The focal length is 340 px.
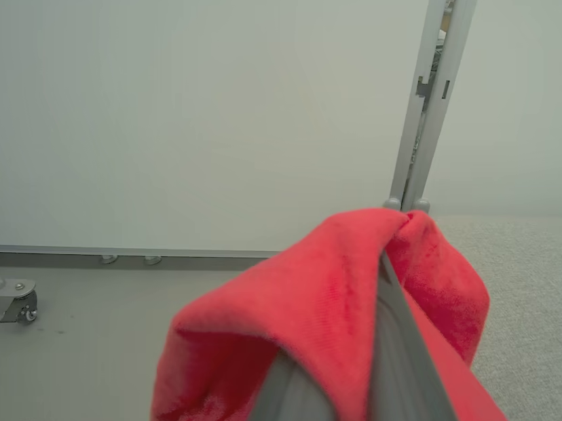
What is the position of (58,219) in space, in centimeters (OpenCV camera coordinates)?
(-46.2, 1.8, 77.6)

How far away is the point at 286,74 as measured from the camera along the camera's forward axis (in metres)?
0.603

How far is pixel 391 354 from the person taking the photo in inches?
2.35

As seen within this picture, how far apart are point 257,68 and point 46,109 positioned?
38.4cm

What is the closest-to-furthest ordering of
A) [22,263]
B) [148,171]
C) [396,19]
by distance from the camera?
[396,19], [148,171], [22,263]

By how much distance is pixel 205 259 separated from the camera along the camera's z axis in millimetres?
897

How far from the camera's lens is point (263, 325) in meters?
0.066

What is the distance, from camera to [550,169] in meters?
0.657

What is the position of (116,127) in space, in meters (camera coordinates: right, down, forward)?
(-0.300, -0.155, 0.669)

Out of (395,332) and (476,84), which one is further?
(476,84)

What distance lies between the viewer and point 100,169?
71.3cm

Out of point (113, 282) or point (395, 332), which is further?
point (113, 282)

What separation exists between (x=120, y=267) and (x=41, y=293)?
0.511 feet

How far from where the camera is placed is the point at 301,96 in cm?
62.1

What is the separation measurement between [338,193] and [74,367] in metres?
0.585

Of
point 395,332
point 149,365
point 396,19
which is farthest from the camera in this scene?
point 149,365

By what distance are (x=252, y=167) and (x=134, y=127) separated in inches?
8.88

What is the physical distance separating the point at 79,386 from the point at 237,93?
22.57 inches

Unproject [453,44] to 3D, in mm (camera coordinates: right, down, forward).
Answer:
(312, -306, 556)

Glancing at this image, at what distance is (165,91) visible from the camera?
24.84 inches

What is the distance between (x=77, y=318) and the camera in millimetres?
743

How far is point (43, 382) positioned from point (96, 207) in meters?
0.328

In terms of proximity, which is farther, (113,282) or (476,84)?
(113,282)
